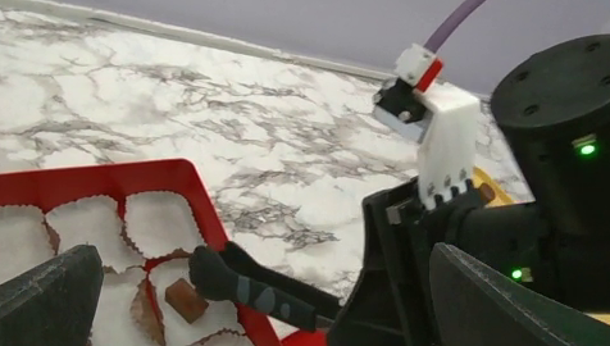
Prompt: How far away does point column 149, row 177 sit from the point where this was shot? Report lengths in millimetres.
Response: around 522mm

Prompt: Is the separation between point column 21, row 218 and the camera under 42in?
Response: yes

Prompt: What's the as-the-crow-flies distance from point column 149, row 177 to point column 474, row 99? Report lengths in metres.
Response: around 0.326m

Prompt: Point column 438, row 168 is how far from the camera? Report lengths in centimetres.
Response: around 29.4cm

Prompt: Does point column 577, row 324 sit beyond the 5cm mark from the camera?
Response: yes

